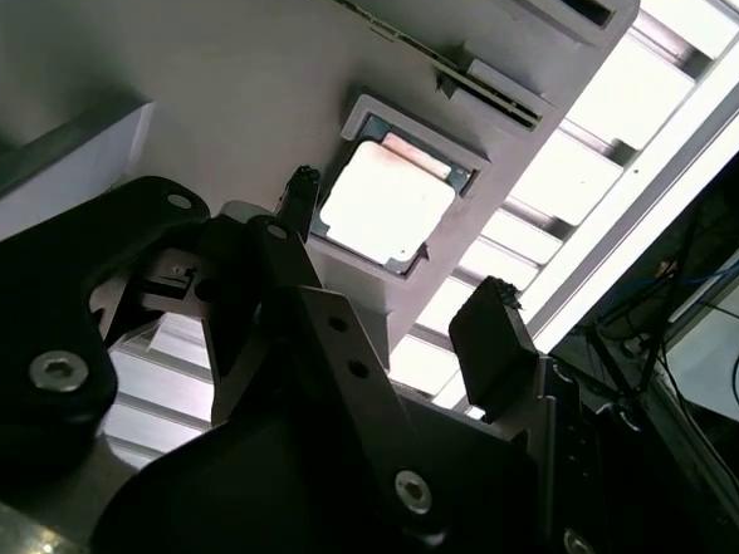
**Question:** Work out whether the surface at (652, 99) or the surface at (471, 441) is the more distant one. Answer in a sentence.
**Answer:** The surface at (652, 99) is deeper.

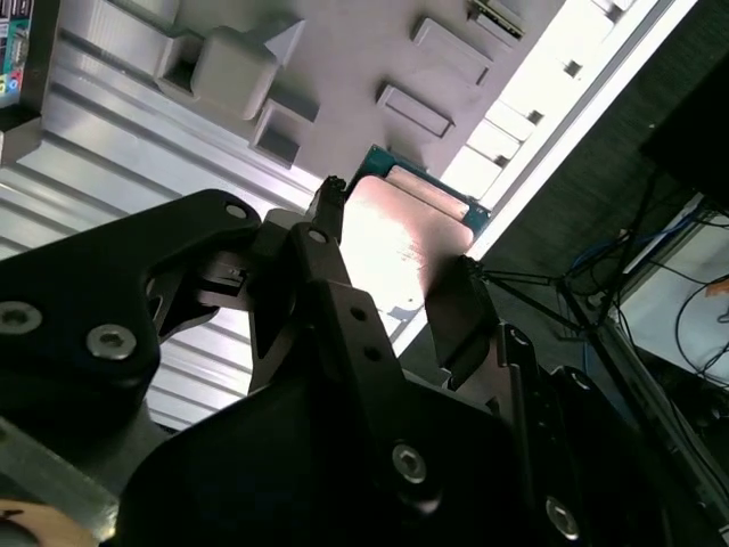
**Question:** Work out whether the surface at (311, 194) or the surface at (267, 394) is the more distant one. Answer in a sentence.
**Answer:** The surface at (311, 194) is deeper.

